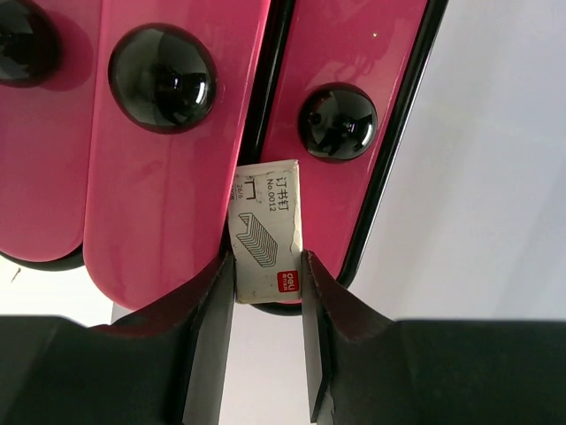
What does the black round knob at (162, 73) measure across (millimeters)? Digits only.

29

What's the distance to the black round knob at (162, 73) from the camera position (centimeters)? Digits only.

9.2

